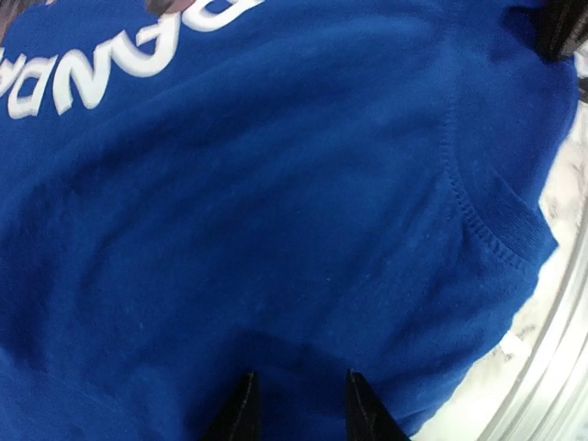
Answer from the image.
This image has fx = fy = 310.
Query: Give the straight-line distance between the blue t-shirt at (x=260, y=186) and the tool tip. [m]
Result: 0.067 meters.
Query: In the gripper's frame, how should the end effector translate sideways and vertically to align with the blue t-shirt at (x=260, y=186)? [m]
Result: Left: 0.013 meters, up: 0.059 meters.
